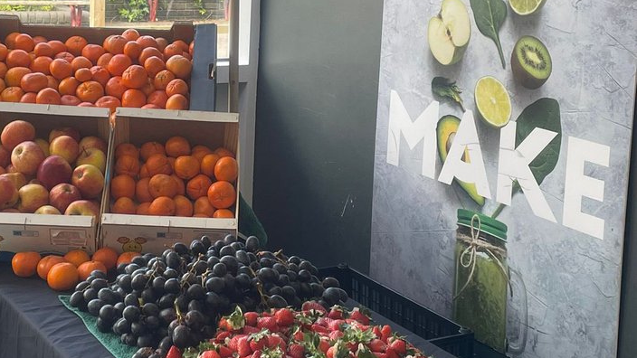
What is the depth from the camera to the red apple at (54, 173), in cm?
253.7
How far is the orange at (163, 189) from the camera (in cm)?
255.5
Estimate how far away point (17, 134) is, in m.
2.635
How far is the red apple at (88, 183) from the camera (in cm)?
252.9
